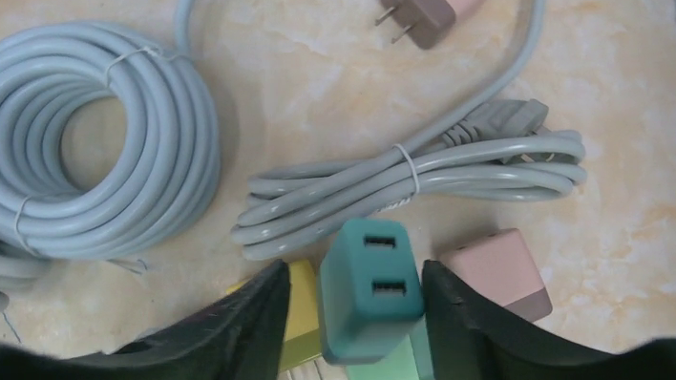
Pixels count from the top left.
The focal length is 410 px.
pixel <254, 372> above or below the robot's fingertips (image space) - Below.
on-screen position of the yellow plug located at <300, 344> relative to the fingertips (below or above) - Below.
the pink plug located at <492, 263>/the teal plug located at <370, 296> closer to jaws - The teal plug.
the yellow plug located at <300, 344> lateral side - Left.
